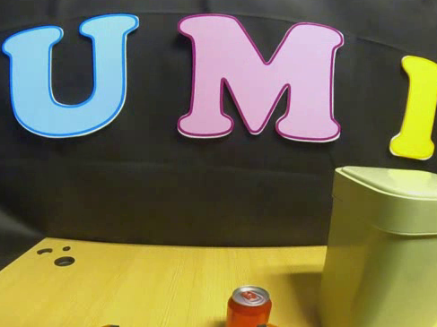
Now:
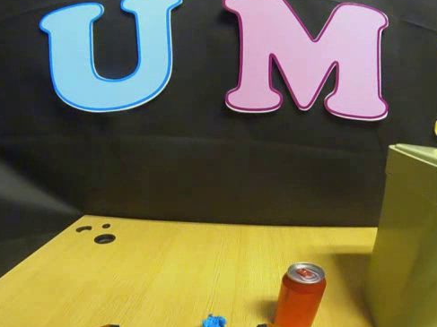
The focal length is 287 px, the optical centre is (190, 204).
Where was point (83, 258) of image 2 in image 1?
[44, 279]
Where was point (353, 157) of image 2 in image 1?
[305, 178]
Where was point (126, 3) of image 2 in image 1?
[84, 27]
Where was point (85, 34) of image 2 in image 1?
[45, 58]
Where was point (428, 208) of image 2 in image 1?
[369, 232]
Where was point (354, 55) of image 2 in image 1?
[307, 76]
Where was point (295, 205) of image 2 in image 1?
[249, 226]
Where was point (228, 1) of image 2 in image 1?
[183, 24]
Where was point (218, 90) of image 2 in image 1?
[171, 116]
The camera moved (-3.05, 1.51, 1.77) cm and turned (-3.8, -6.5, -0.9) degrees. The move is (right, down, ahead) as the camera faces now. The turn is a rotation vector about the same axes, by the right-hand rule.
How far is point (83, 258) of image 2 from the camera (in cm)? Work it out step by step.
In image 1: (44, 279)
Lens distortion: too large to triangulate
Estimated depth: about 58.2 cm
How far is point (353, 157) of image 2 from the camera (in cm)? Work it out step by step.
In image 1: (305, 178)
Lens distortion: too large to triangulate
Estimated depth: about 56.8 cm
